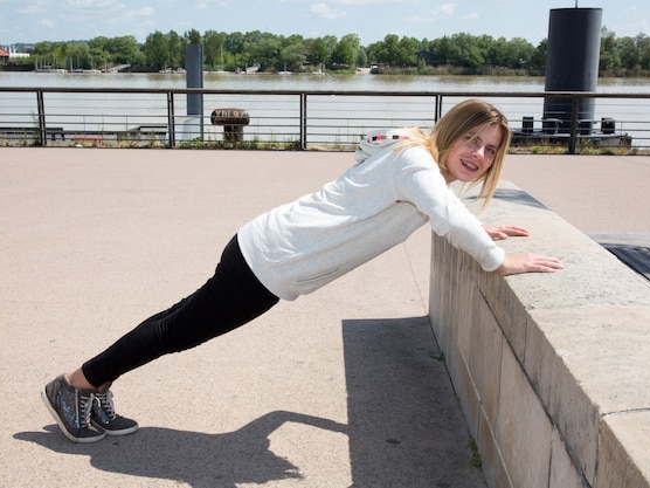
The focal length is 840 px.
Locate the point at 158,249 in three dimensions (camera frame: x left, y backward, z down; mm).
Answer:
(1331, -6725, 47)

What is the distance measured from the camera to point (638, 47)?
41.5 meters

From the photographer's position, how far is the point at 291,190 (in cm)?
975

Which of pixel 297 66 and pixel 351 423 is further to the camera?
pixel 297 66

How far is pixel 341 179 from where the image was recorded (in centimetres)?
303

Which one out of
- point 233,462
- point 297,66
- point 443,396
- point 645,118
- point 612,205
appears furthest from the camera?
point 297,66

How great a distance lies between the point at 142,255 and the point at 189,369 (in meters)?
2.47

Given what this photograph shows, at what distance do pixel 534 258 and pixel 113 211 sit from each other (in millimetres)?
6095

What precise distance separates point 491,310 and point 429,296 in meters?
2.02

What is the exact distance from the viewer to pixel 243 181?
1042 centimetres

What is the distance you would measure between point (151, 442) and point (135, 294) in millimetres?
2197

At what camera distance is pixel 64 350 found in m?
4.44

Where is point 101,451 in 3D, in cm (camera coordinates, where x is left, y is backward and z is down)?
(90, -337, 83)

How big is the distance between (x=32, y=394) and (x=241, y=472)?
4.10 feet

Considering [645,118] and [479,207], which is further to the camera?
[645,118]

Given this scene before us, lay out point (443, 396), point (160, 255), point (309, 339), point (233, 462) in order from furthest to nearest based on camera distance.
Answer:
point (160, 255)
point (309, 339)
point (443, 396)
point (233, 462)

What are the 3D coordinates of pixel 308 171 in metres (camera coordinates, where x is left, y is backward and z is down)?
(0.23, -11.49, -0.99)

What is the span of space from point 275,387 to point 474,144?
1.62 metres

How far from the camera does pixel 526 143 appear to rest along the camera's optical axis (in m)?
15.4

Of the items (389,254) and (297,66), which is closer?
(389,254)

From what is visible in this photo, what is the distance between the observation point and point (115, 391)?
155 inches

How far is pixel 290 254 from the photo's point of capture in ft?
9.79

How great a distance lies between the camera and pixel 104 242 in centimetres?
693
